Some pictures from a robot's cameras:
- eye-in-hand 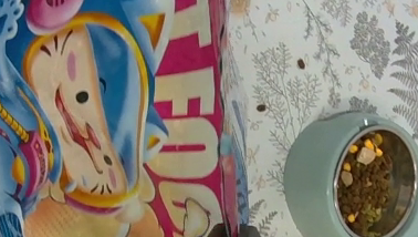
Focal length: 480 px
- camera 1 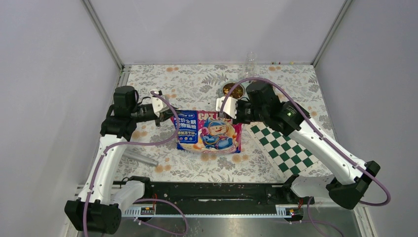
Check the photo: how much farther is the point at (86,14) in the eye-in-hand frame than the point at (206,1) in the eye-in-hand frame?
3.6 centimeters
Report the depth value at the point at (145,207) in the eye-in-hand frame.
17.6 centimeters
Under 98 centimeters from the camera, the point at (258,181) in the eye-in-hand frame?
yes
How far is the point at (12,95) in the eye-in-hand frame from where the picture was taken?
22.8 centimeters
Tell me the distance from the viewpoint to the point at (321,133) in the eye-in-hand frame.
47.6 centimeters
